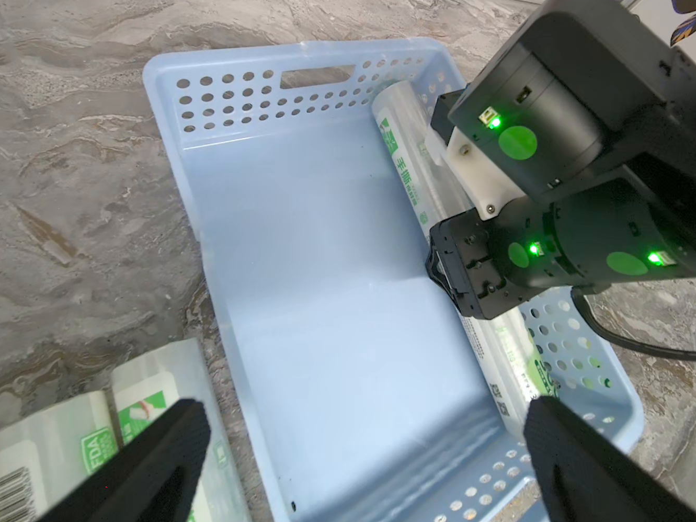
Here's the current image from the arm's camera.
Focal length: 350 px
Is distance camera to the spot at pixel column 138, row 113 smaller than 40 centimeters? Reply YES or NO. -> YES
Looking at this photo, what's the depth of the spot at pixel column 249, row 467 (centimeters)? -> 24.5 centimeters
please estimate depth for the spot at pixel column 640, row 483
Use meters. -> 0.066 meters
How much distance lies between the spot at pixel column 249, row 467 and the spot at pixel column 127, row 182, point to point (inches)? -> 8.2 inches
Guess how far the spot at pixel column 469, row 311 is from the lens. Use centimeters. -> 25.0 centimeters
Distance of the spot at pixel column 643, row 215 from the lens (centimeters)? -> 13.3 centimeters
